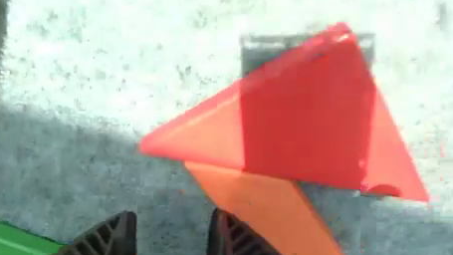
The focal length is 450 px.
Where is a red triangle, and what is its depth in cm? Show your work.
Position in the image: (307, 117)
Endpoints: (283, 177), (306, 40)
Span in pixels = sqrt((306 - 283)^2 + (177 - 40)^2) = 139 px
Physical span: about 4.4 cm
Depth = focal length * physical span / span in pixels = 450 * 4.4 / 139 = 14.2 cm
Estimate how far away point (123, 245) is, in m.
0.114
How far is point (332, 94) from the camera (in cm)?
12.8
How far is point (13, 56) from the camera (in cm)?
14.0
